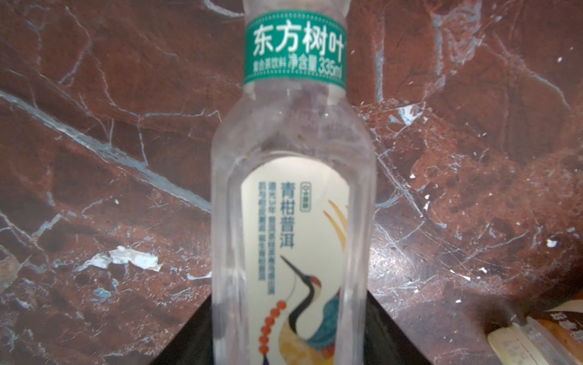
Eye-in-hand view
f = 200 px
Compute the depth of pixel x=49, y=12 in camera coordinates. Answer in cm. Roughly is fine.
10 cm

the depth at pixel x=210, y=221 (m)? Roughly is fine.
0.13 m

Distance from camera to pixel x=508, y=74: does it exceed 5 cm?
yes

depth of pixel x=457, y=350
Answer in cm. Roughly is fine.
15 cm

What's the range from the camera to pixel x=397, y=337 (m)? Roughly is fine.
0.07 m

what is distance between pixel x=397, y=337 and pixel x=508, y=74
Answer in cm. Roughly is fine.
13 cm

